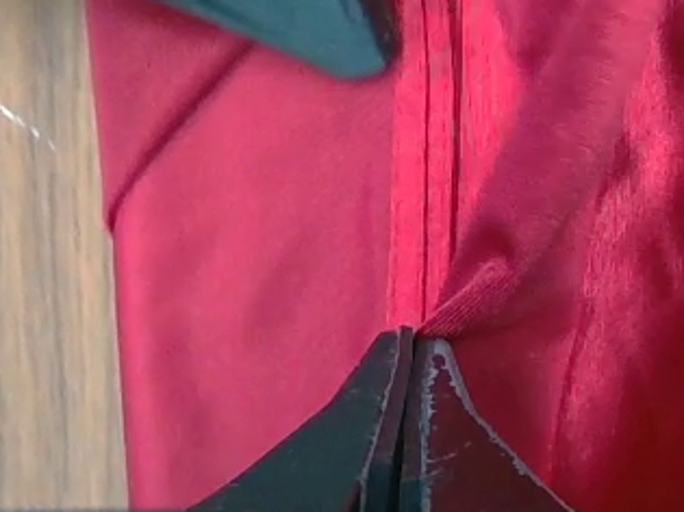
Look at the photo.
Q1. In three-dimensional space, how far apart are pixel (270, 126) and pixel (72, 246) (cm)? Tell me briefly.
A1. The straight-line distance between pixel (270, 126) and pixel (72, 246) is 6.3 cm.

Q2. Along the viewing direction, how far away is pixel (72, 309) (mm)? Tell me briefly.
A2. Pixel (72, 309) lies at roughly 225 mm from the camera.

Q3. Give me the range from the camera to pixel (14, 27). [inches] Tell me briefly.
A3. Pixel (14, 27) lies at roughly 8.5 in from the camera.

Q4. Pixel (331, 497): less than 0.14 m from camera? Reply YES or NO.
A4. YES.

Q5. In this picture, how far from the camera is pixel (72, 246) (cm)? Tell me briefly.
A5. The distance from the camera to pixel (72, 246) is 22.2 cm.

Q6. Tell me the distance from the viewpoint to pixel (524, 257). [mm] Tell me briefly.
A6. The distance between the lens and pixel (524, 257) is 174 mm.

